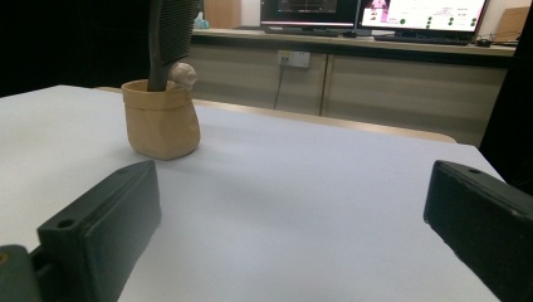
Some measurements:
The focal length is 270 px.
position of the black comb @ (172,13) wrt camera, x right, y down, z forward, units cm?
(-8.0, -11.7, 23.2)
Express the location of the small tan pouch relative to the camera as a 3D vector in cm, with the axes being x right, y down, z forward.
(-11.1, -3.3, 28.9)
